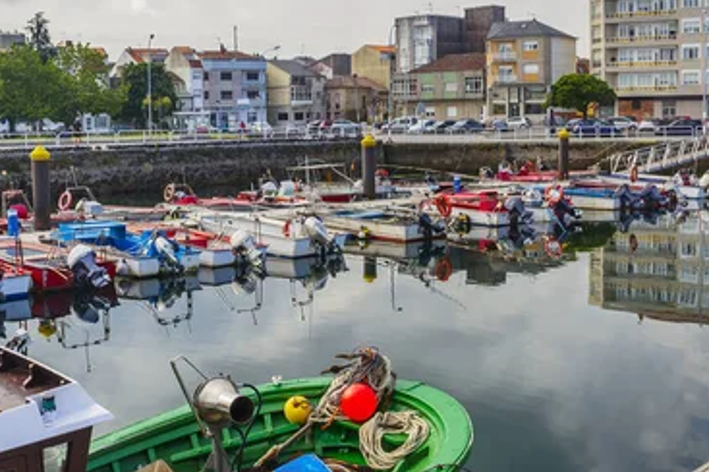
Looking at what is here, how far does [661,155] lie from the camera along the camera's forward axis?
53.2 m

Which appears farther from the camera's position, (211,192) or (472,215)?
(211,192)

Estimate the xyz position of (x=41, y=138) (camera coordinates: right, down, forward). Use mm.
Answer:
(-18470, -5753, 58719)

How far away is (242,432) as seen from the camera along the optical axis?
36.8 feet

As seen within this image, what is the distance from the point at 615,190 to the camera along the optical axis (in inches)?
1628

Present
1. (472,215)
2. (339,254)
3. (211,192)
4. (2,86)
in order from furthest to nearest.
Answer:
(2,86) > (211,192) > (472,215) > (339,254)

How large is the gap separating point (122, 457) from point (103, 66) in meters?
71.7

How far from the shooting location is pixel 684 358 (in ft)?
60.1

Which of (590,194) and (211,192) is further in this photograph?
(211,192)

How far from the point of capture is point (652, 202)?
41968 mm

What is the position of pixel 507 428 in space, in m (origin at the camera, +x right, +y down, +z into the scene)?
(2.15, 2.71, 14.37)

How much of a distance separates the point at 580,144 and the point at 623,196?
16.7 metres

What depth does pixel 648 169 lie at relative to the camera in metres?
48.5

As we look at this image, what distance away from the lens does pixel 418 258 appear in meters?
30.6

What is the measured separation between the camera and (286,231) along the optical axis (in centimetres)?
3045

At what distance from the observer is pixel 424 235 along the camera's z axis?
33183 millimetres

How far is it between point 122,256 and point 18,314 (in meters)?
4.33

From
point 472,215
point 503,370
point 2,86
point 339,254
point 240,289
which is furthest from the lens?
point 2,86

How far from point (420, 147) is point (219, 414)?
162ft

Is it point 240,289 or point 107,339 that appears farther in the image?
point 240,289

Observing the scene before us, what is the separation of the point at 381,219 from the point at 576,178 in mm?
14741

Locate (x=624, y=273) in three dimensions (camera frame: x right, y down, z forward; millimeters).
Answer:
(7433, 1029, 27912)

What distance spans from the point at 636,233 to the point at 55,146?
3087 centimetres
